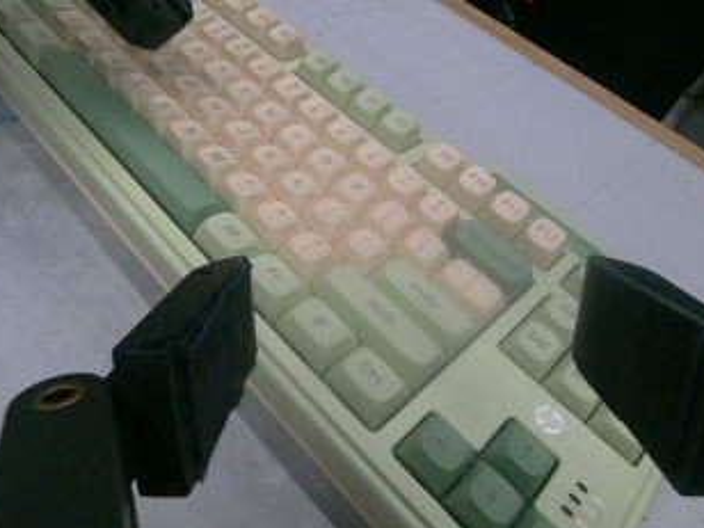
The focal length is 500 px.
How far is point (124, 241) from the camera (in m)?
0.193
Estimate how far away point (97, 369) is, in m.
0.159
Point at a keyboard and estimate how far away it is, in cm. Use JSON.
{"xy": [236, 152], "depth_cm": 20.6}
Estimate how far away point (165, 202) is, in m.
0.182
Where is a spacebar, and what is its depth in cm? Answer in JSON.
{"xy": [172, 186], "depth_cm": 18.1}
